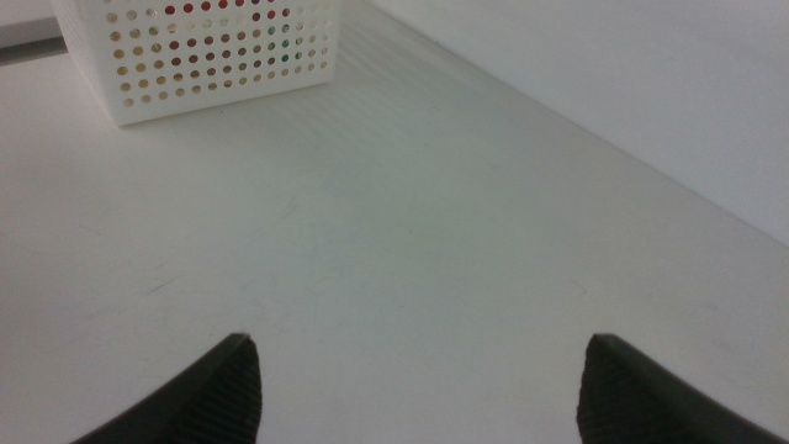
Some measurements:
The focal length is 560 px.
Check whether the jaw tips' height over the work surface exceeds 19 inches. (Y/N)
N.
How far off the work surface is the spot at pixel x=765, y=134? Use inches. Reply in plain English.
Its height is 3.5 inches.
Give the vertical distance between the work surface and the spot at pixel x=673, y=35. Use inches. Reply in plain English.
Its height is 5.3 inches.
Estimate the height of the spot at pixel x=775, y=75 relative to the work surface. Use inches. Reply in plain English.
Its height is 5.5 inches.
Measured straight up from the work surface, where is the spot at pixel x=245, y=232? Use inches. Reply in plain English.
Its height is 0.0 inches.
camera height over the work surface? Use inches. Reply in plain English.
It's 12.8 inches up.
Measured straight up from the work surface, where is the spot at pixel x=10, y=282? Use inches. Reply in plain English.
Its height is 0.0 inches.
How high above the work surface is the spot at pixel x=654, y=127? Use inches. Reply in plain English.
It's 1.7 inches up.
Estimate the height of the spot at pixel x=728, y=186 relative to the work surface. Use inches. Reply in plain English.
Its height is 1.0 inches.
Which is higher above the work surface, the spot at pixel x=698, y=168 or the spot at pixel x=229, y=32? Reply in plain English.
The spot at pixel x=229, y=32 is higher.
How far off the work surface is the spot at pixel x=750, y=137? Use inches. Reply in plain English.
Its height is 3.1 inches.
